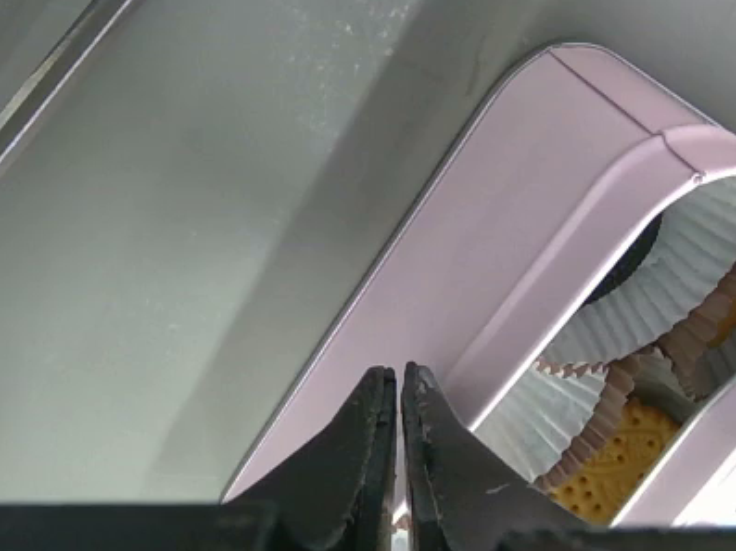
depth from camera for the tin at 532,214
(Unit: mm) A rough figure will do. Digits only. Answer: 141
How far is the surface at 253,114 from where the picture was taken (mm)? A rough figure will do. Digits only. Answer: 150
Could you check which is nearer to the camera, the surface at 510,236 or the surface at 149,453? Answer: surface at 510,236
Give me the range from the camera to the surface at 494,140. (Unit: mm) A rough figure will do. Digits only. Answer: 156
